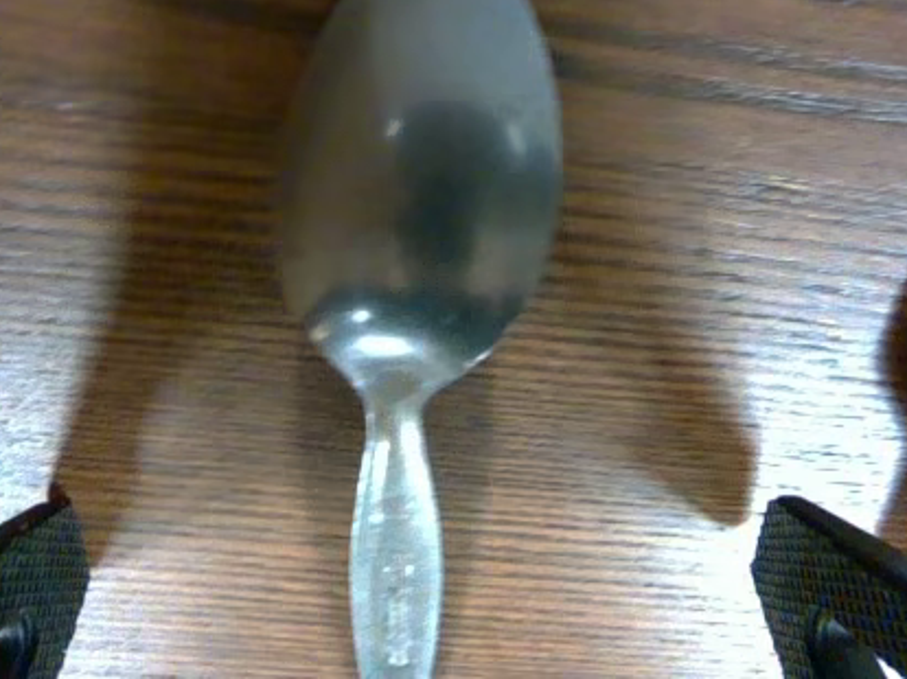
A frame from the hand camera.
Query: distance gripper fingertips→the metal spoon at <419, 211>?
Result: The gap is 5.0 centimetres.
